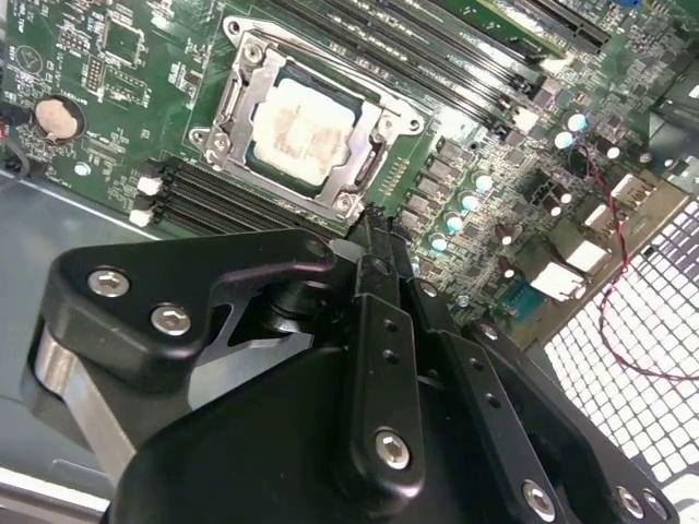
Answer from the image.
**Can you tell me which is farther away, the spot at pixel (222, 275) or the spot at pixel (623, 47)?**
spot at pixel (623, 47)

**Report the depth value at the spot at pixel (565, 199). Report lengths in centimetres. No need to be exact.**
22

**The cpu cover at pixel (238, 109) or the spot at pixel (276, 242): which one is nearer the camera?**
spot at pixel (276, 242)

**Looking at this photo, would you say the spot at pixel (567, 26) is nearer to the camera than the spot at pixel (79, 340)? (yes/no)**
no

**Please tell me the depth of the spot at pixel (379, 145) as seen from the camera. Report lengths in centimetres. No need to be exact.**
22

